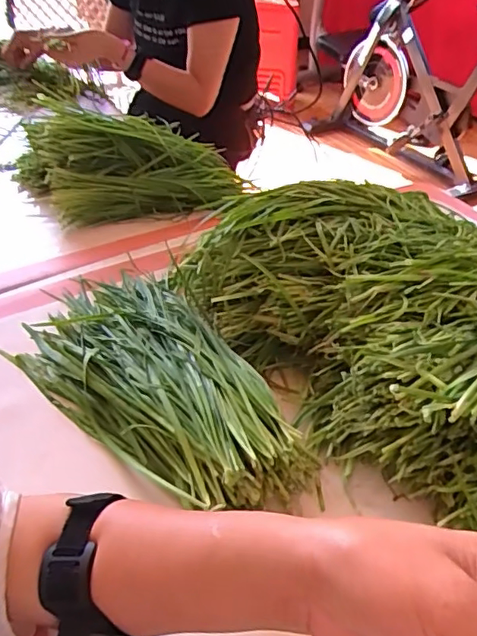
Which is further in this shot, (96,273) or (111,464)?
(96,273)

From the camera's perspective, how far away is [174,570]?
0.870 ft

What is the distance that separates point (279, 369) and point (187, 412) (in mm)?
142

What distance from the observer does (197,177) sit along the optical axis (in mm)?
801

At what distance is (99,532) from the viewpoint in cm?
30.1

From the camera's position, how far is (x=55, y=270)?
0.655 meters

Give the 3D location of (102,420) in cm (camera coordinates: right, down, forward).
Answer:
(-12.3, 9.2, 48.6)

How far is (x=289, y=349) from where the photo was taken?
548 mm

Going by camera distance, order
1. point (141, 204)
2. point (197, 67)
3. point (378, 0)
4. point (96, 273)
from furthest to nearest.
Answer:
point (378, 0)
point (197, 67)
point (141, 204)
point (96, 273)

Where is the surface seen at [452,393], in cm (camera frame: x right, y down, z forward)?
(16.2, 5.7, 41.2)

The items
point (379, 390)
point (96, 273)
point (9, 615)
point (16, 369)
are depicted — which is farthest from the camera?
point (96, 273)

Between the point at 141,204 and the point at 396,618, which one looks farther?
the point at 141,204

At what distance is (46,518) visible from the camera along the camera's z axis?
321 millimetres

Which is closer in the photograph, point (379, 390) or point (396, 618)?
point (396, 618)

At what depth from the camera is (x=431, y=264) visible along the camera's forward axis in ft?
1.702

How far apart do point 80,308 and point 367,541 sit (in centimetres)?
45.3

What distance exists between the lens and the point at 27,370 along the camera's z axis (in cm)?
52.9

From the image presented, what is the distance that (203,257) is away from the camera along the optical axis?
555 mm

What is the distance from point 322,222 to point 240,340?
0.483ft

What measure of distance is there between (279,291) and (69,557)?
30.8 cm

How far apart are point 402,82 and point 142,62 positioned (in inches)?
74.34

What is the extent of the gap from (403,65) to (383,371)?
96.06 inches

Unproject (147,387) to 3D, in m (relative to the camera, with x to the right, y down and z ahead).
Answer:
(-0.078, 0.060, 0.467)
